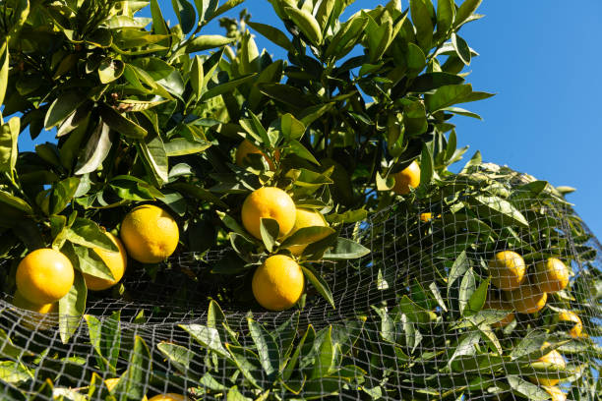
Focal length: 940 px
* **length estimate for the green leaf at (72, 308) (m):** 0.091
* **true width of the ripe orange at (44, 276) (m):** 0.071
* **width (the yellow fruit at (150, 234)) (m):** 0.076
